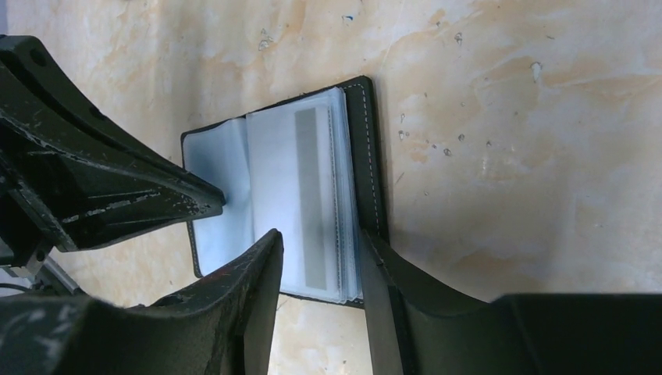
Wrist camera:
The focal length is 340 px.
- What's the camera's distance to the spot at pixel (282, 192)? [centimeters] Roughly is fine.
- 17 centimeters
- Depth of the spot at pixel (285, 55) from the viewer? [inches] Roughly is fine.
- 7 inches
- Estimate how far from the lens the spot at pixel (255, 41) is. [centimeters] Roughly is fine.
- 19 centimeters
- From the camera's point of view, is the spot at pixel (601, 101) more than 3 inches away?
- yes
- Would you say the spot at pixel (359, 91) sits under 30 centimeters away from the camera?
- yes
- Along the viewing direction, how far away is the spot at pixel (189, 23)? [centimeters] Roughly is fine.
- 23 centimeters
